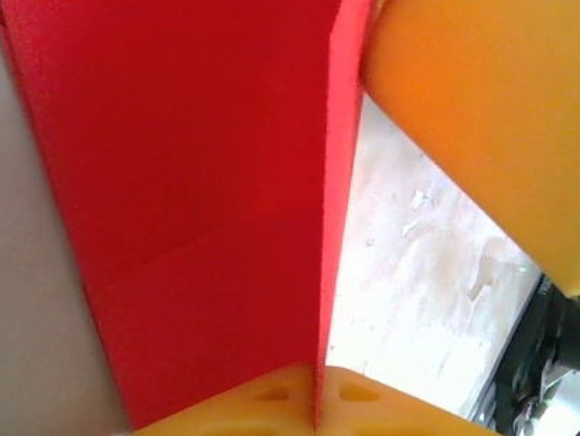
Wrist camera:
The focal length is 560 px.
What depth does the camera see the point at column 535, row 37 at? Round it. That's 0.05 meters.
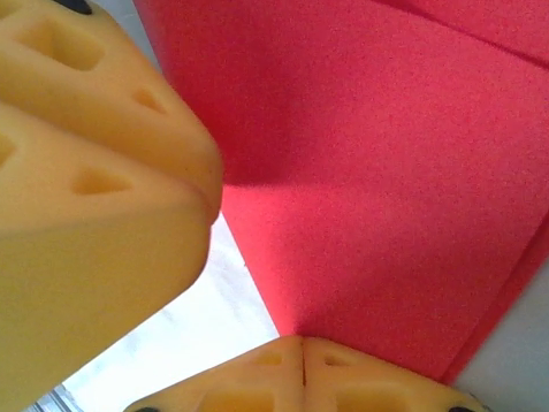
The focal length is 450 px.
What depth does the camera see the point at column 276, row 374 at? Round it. That's 0.07 meters.
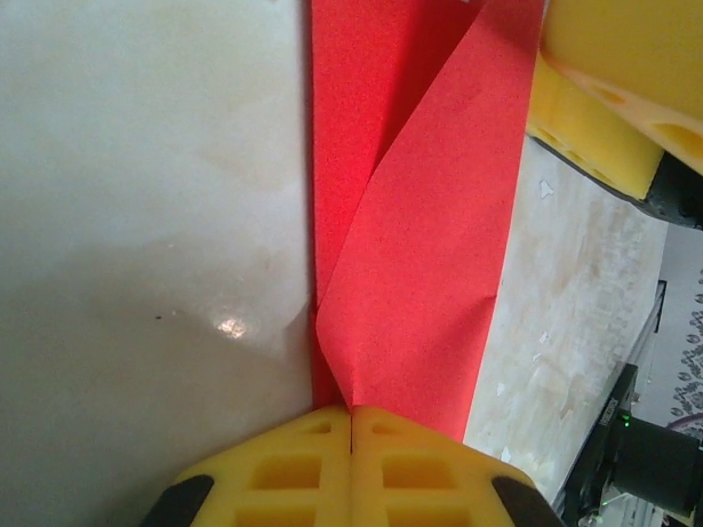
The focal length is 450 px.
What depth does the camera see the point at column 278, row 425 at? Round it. That's 0.08 meters.
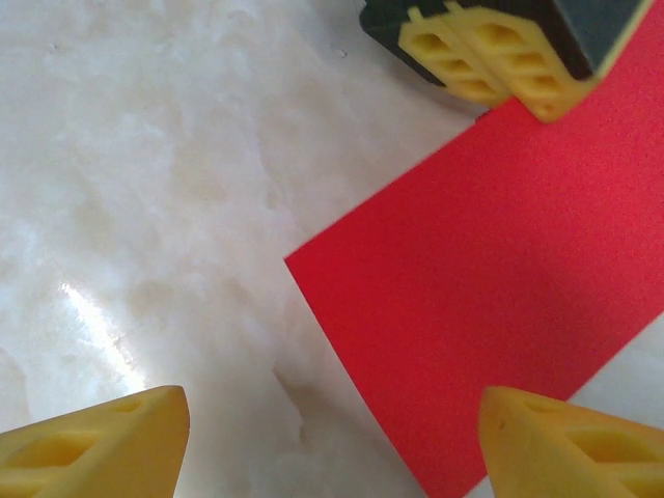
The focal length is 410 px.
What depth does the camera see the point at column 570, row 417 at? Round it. That's 0.07 meters.
